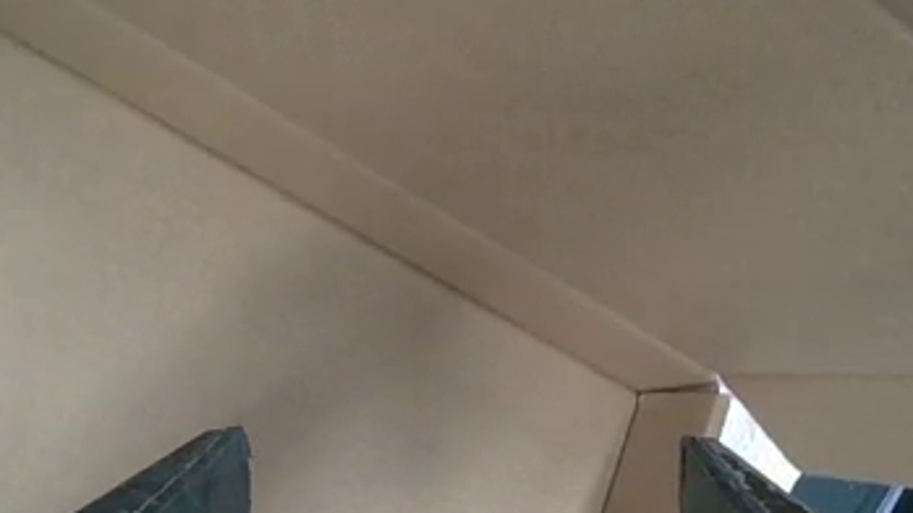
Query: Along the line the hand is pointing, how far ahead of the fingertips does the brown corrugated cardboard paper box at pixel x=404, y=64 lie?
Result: Roughly 1.9 in
